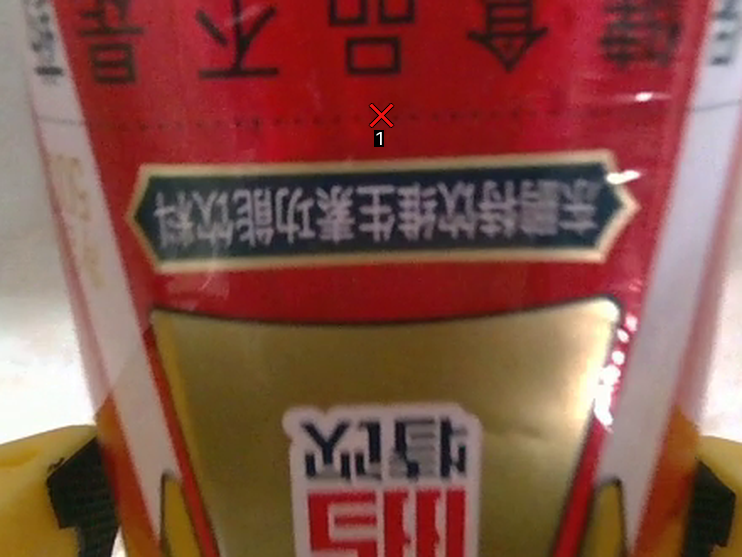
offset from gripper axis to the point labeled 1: 0.1 cm left, 5.7 cm up
